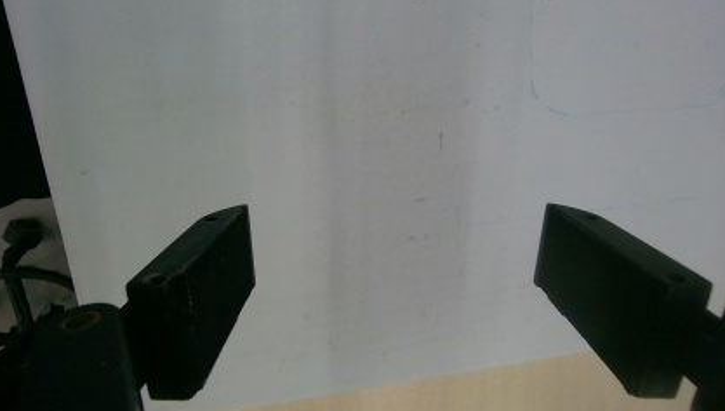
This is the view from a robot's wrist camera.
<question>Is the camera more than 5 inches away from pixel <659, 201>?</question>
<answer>yes</answer>
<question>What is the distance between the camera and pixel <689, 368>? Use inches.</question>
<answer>Pixel <689, 368> sits about 2.6 inches away.</answer>
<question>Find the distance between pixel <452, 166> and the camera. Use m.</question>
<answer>Estimated at 0.257 meters.</answer>
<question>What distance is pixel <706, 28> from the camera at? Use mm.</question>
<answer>The depth is 266 millimeters.</answer>
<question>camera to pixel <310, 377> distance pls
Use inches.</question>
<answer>Somewhere near 10.8 inches.</answer>
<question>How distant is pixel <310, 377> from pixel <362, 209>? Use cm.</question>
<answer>Somewhere around 12.9 centimeters.</answer>
